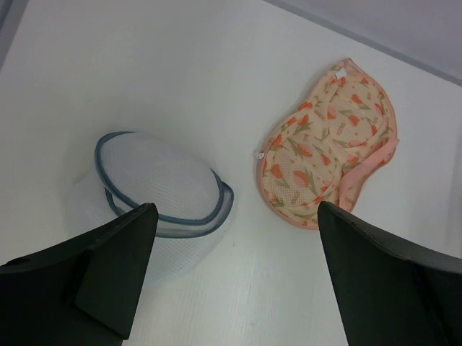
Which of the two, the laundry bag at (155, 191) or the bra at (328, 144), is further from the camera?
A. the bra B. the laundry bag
A
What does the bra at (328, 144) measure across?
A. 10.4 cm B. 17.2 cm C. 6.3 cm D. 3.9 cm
B
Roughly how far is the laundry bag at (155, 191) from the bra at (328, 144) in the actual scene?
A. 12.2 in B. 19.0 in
A
